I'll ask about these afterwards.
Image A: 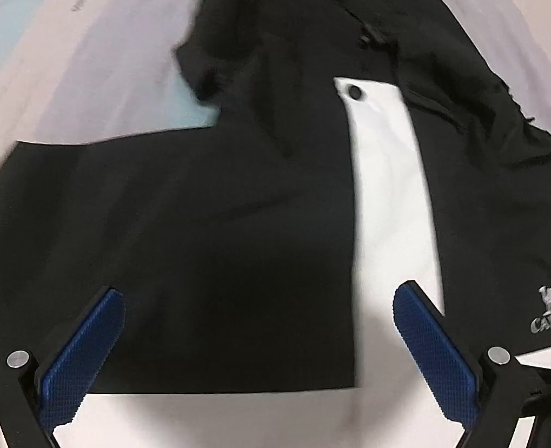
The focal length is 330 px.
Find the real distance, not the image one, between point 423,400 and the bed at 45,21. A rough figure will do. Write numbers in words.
Fifty-five centimetres

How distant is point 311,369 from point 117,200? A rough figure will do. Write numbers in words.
Fifteen centimetres

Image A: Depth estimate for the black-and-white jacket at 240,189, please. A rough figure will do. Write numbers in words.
Nineteen centimetres

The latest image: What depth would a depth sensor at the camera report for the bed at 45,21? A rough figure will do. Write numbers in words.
Thirty-one centimetres

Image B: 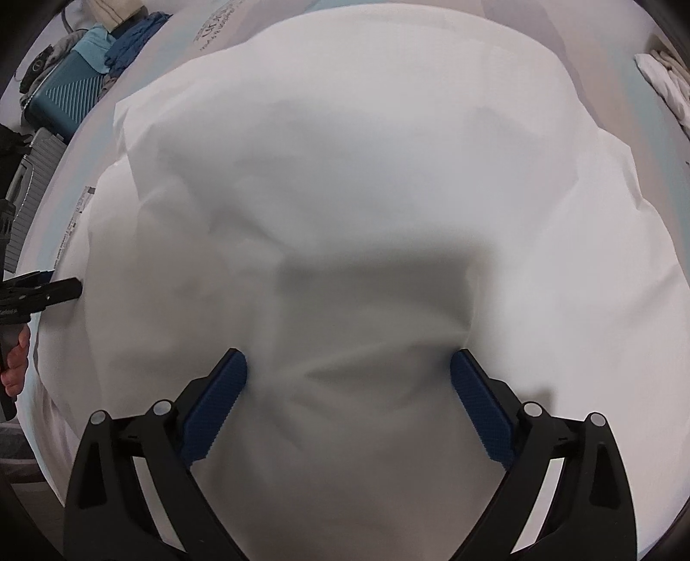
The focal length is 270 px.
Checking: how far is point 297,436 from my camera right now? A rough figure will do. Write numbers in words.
Thirteen centimetres

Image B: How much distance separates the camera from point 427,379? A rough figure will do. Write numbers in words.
Thirteen centimetres

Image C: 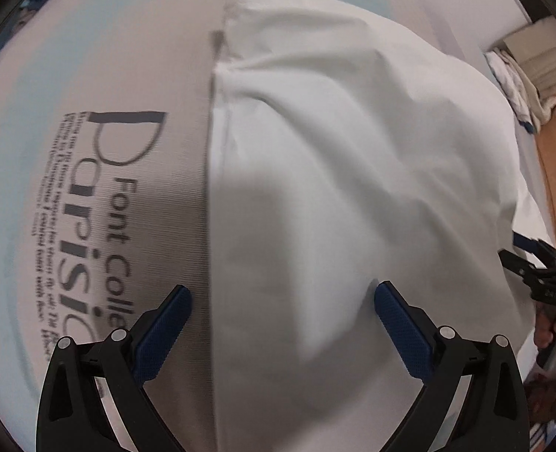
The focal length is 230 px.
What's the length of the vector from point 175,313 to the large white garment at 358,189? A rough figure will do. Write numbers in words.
Twelve centimetres

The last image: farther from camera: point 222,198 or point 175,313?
Point 222,198

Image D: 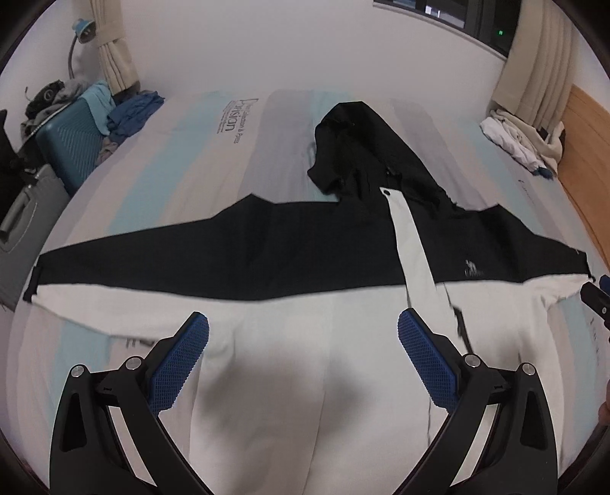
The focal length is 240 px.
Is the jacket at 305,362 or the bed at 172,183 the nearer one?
The jacket

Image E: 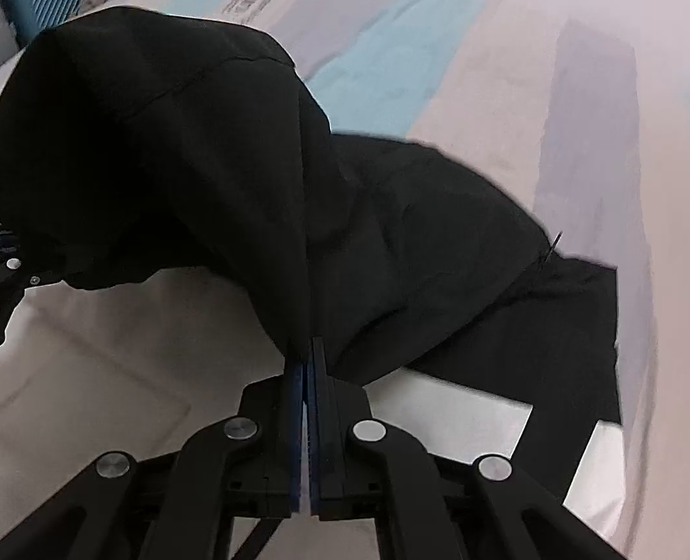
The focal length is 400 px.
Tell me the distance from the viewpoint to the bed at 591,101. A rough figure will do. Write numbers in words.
Forty-four centimetres

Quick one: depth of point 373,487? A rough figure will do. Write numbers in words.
Seven centimetres

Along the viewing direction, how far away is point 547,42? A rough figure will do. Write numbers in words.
Fifty-one centimetres

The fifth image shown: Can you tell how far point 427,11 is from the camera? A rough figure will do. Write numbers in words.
Fifty-four centimetres

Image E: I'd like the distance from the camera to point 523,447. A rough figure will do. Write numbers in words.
Twenty-one centimetres

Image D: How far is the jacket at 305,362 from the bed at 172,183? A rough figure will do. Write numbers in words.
Forty-five centimetres

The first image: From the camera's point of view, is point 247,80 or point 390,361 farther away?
Point 247,80

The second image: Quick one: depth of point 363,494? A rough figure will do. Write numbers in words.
Eleven centimetres

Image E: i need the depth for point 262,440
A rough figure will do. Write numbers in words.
Eight centimetres

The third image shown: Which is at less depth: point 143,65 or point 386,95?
Point 143,65

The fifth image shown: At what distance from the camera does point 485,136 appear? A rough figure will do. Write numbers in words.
Forty centimetres

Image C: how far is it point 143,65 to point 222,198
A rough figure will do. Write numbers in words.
Thirteen centimetres

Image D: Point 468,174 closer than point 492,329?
No

